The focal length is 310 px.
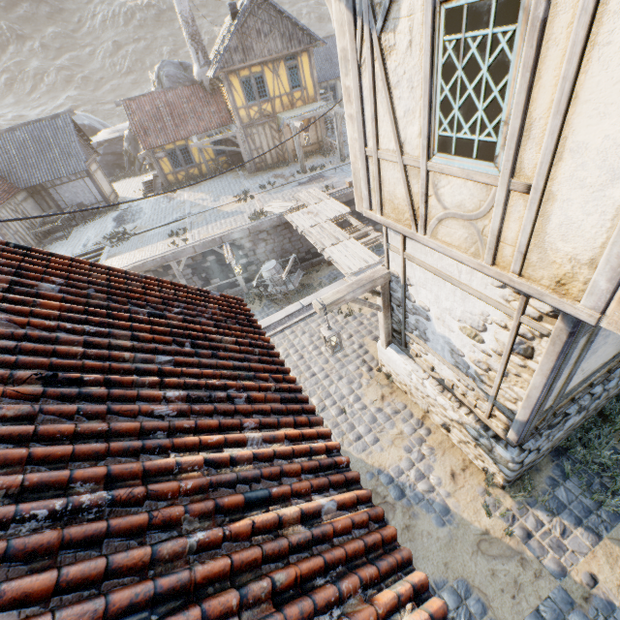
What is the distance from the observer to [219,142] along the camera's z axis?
914 inches

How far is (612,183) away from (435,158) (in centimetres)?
165

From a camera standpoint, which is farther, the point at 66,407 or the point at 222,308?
the point at 222,308

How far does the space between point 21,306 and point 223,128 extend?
23.3 m

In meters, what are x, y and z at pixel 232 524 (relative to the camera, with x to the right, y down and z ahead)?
(-0.54, 1.48, 2.13)

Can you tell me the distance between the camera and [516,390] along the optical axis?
14.0 ft

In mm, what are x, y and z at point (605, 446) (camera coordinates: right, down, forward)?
(5102, 2346, 5344)

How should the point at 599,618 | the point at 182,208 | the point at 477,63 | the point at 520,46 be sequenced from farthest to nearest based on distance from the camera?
the point at 182,208 → the point at 599,618 → the point at 477,63 → the point at 520,46

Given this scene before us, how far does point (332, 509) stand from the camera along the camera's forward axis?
8.77ft

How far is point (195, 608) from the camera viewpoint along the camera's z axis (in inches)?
64.9

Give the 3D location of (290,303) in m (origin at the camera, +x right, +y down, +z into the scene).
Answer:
(-1.00, -0.32, 15.65)

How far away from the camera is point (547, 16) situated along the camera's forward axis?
2.10 metres

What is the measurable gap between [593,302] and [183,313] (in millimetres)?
4551

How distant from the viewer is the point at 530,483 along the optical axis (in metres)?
5.27

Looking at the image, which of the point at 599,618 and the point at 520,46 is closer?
the point at 520,46

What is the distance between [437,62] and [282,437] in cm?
391

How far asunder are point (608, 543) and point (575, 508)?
1.64ft

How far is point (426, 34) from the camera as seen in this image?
284cm

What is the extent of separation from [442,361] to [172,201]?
21.6 meters

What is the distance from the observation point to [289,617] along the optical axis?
181 cm

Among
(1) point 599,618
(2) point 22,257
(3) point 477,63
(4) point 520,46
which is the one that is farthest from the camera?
(1) point 599,618

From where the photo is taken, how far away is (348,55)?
12.7ft

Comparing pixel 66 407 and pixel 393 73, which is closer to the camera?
pixel 66 407
